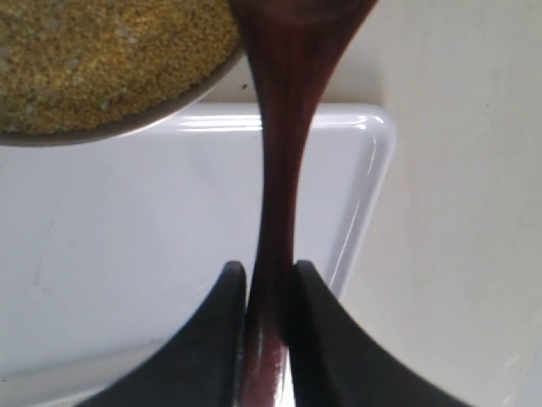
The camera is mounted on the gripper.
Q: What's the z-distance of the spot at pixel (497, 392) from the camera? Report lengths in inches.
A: 25.9 in
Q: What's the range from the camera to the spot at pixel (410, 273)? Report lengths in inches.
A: 15.1 in
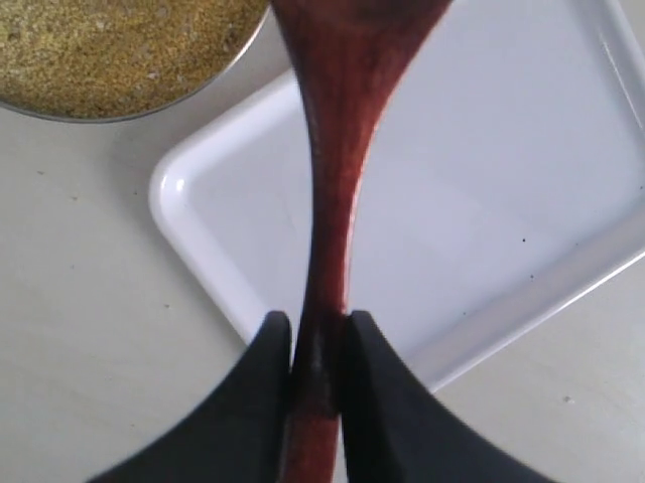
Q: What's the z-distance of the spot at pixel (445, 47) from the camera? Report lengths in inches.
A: 10.4 in
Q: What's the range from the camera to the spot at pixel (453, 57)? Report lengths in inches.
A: 10.5 in
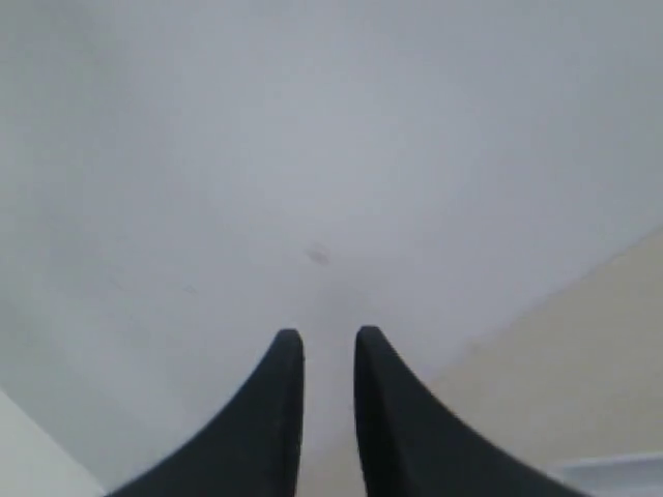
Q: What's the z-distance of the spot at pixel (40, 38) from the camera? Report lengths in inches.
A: 28.5 in
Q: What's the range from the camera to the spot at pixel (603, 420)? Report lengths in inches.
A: 18.2 in
